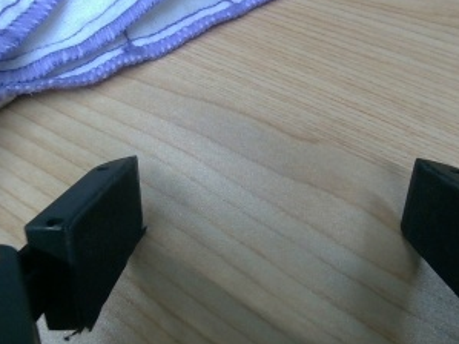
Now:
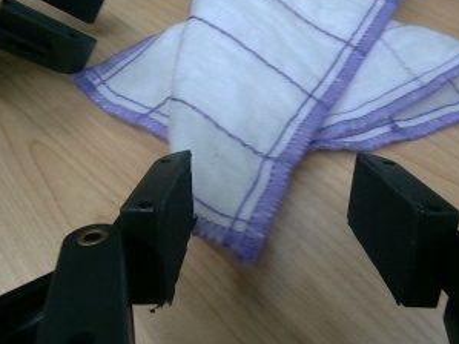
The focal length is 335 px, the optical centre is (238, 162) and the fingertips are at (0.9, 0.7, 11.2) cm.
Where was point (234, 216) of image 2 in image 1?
out of view
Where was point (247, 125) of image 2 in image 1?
out of view
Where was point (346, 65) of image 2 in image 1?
out of view
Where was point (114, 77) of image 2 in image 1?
out of view
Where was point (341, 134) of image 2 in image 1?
[50, 70]
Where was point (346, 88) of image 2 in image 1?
[55, 9]
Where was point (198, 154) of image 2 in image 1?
out of view
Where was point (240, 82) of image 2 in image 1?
out of view
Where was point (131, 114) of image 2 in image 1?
out of view
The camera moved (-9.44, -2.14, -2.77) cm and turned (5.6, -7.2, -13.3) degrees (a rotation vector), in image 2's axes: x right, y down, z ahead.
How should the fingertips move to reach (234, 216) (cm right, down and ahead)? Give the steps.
Match in image 1: out of view, so can't triangulate
Depth by eye ≈ 12.2 cm
Right of the camera = (x - centre x) × depth / focal length = (234 - 238) × 12.2 / 335 = -0.1 cm
Down from the camera = (y - centre y) × depth / focal length = (216 - 162) × 12.2 / 335 = 2.0 cm
Offset = (right, down, depth) - fingertips = (-0.1, 2.0, 12.2) - (0.9, 0.7, 11.2) = (-1.0, 1.3, 1.0) cm
Would closing now pinch that exact spot? maybe
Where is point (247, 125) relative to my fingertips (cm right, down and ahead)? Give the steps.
Match in image 1: out of view, so can't triangulate
Depth by eye ≈ 14.1 cm
Right of the camera = (x - centre x) × depth / focal length = (247 - 238) × 14.1 / 335 = 0.4 cm
Down from the camera = (y - centre y) × depth / focal length = (125 - 162) × 14.1 / 335 = -1.6 cm
Offset = (right, down, depth) - fingertips = (0.4, -1.6, 14.1) - (0.9, 0.7, 11.2) = (-0.5, -2.3, 2.9) cm
Would closing now pinch that exact spot? no
